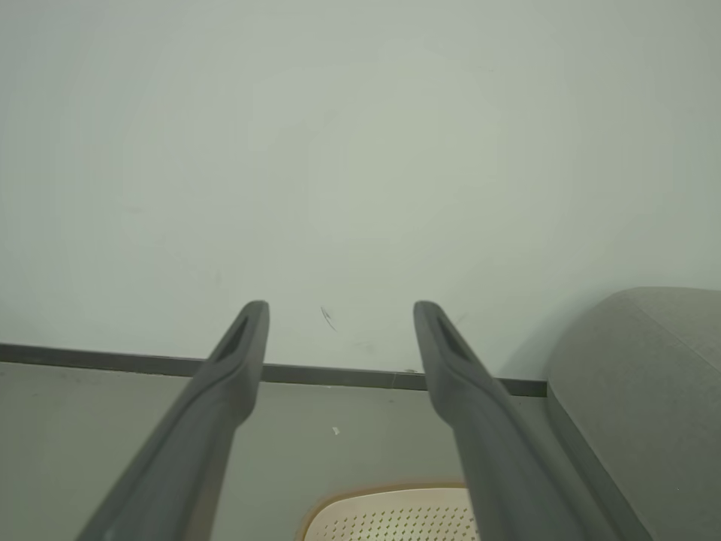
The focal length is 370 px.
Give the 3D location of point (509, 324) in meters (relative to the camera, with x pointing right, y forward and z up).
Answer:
(0.281, 0.701, -0.103)

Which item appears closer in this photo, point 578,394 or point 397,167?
point 397,167

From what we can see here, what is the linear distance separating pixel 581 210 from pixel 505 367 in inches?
13.74

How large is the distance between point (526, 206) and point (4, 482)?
0.86 meters

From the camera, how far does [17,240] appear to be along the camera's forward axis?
0.56 metres

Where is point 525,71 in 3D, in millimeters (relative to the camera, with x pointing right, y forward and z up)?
(216, 471, 260)

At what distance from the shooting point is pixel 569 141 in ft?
1.71

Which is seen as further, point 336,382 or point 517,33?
point 336,382

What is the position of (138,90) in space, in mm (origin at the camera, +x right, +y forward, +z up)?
(-293, 460, 238)

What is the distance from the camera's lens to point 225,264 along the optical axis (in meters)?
0.60

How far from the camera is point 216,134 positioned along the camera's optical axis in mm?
496

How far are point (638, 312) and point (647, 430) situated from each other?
0.17m

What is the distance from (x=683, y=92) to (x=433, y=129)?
13.60 inches

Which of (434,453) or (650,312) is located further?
(434,453)

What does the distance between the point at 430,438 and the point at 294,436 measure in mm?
243

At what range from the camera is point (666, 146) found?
1.734 feet

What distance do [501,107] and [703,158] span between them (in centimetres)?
33.2

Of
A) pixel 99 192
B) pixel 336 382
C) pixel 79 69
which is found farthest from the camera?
pixel 336 382

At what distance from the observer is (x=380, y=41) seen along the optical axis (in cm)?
44.5

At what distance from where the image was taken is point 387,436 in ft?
2.16

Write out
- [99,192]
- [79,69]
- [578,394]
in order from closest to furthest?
[79,69], [99,192], [578,394]

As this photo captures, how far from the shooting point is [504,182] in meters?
0.55

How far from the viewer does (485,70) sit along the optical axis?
1.537ft
